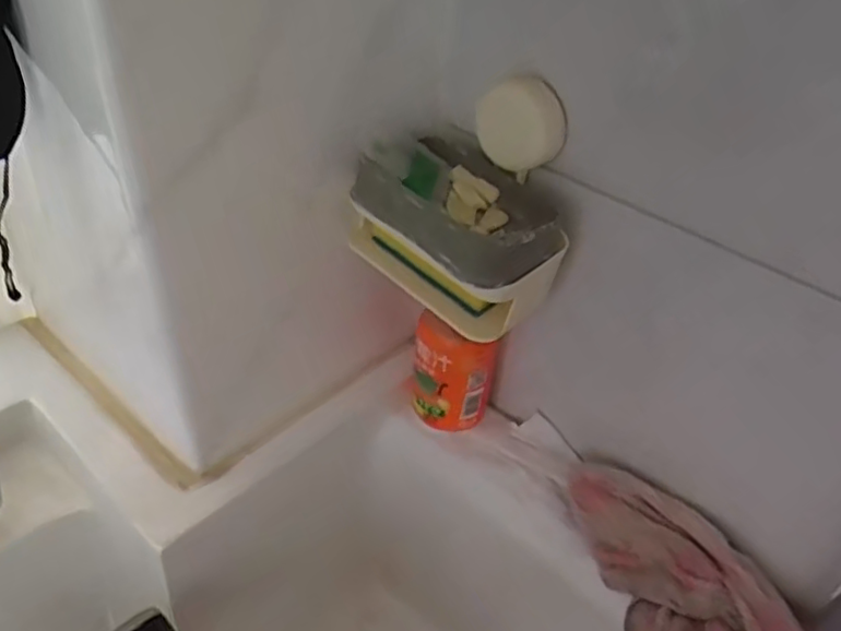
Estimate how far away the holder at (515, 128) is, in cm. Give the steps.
Edge pixels: (483, 152), (557, 93)
Real size ≈ 6.1 cm
Size in the image = sqrt((557 - 483)^2 + (152 - 93)^2) = 95 px
Focal length ≈ 690 px
Depth = focal length * real size / size in the image = 690 * 6.1 / 95 = 44.3 cm
